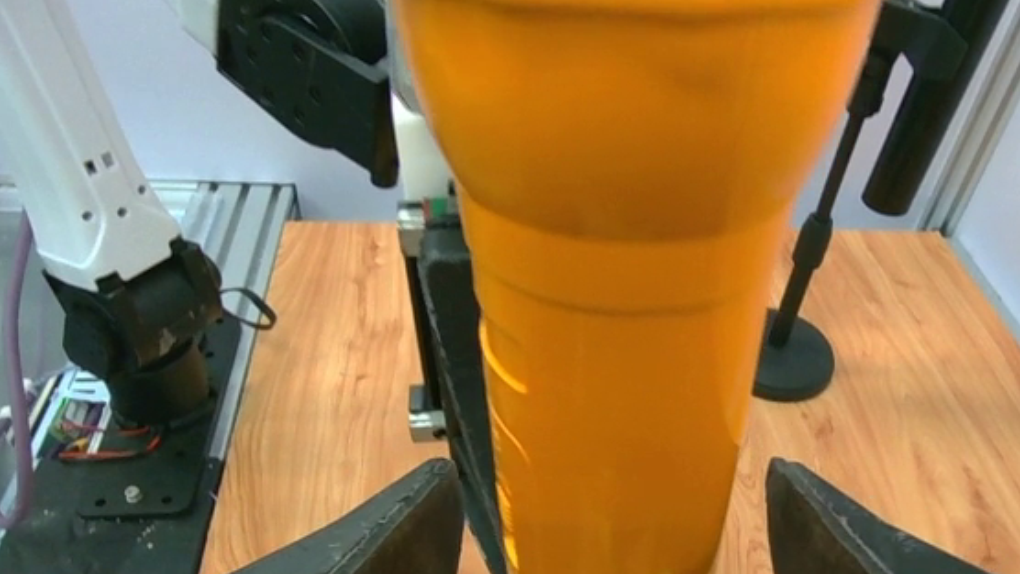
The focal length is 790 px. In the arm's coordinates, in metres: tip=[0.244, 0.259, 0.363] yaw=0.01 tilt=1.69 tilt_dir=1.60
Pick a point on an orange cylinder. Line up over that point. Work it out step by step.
Orange cylinder: at (644, 226)
Where the gripper would land: below the image
Gap right in the image ~ -0.004 m
Gap up in the image ~ -0.035 m (measured parallel to the ground, though from here the point appears above the landing spot)
Image right, in the arm's axes = (cos(yaw), sin(yaw)) = (cos(0.01), sin(0.01)) = (1.000, 0.010)
Image up, in the arm's axes = (-sin(yaw), cos(yaw)) = (-0.010, 1.000)
Move = gap right * image right + gap up * image up = -0.004 * (1.000, 0.010) + (-0.035) * (-0.010, 1.000) = (-0.004, -0.035) m
Goal = tip + move = (0.244, 0.259) + (-0.004, -0.035) = (0.240, 0.224) m
Length of the move = sqrt((-0.004)**2 + (-0.035)**2) = 0.035 m
Lined up before moving (within 0.02 m)? 0.035 >= 0.02, so no
